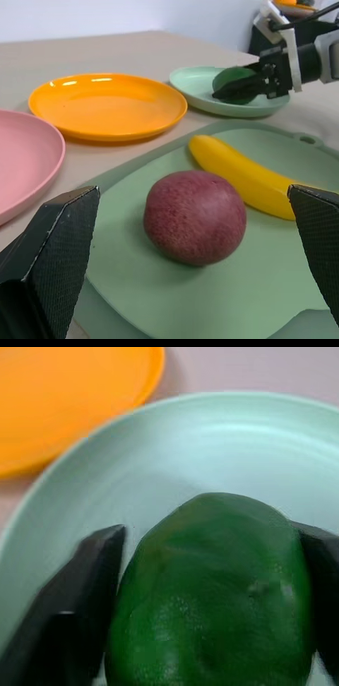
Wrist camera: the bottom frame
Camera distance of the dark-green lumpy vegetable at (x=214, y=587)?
2.4 inches
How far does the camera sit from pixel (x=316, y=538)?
3.0 inches
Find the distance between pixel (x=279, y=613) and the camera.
2.4 inches
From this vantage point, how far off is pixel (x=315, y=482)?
5.6 inches
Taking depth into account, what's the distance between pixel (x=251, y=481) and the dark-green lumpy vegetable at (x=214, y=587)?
3.6 inches
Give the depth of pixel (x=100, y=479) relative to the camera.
5.1 inches
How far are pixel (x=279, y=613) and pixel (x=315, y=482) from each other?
4.0 inches
